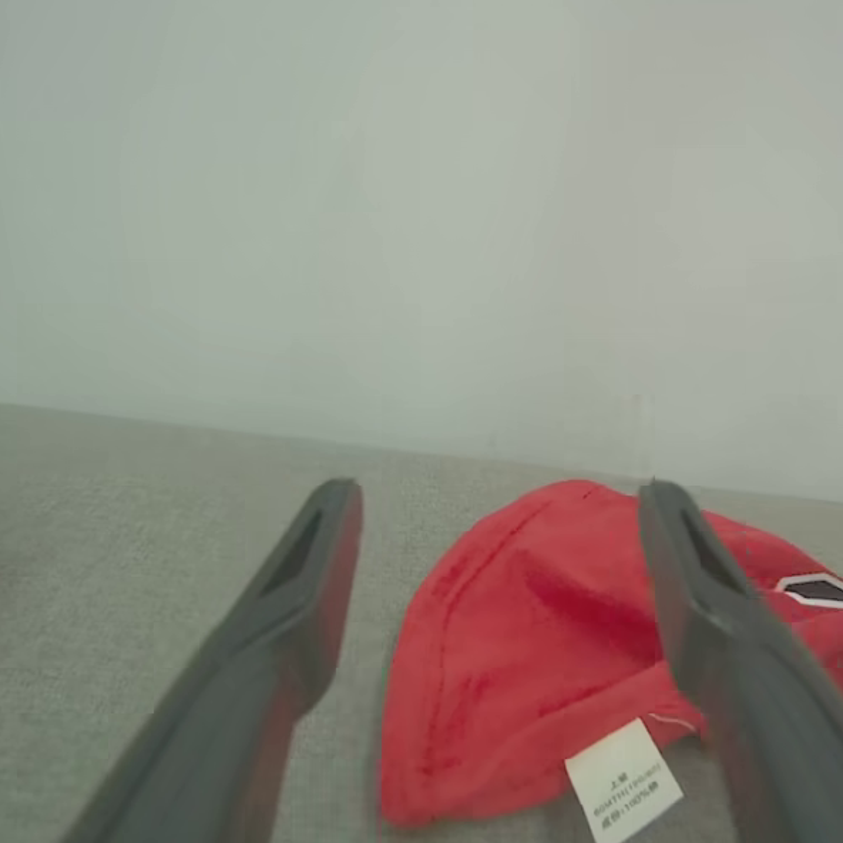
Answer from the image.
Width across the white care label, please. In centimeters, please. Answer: Approximately 2.6 centimeters
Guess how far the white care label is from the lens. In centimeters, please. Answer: Approximately 18.6 centimeters
